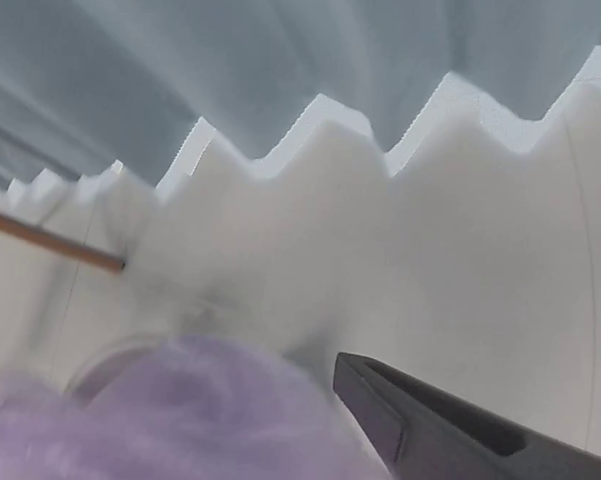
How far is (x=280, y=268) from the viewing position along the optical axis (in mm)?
514

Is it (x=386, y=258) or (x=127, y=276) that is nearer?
(x=386, y=258)

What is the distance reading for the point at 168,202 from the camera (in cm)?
61.9

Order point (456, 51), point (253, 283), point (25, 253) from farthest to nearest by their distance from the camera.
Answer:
1. point (25, 253)
2. point (253, 283)
3. point (456, 51)

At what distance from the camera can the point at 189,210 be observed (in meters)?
0.60

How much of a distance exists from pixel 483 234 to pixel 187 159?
1.476 feet

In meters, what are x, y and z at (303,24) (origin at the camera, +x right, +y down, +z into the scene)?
(0.015, -0.238, 0.390)

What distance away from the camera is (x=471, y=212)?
45.5 centimetres

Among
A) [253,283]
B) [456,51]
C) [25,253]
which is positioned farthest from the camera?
[25,253]

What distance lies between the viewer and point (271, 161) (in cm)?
56.5

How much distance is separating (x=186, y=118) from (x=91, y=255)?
0.888 feet

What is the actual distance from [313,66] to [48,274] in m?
0.66

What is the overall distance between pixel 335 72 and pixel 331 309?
0.30 m

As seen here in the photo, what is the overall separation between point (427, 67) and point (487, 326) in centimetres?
29.4

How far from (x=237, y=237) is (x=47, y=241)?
281 mm

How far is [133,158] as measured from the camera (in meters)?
0.52

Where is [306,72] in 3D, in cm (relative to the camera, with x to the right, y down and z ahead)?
(1.7, -21.8, 47.8)

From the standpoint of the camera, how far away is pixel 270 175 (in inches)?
22.02

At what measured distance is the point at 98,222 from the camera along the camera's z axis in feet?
2.19

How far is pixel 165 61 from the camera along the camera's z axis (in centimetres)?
35.0

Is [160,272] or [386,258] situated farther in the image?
[160,272]

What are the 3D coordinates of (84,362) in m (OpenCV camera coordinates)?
(-0.367, 0.233, 0.587)

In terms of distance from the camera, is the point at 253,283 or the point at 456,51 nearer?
the point at 456,51
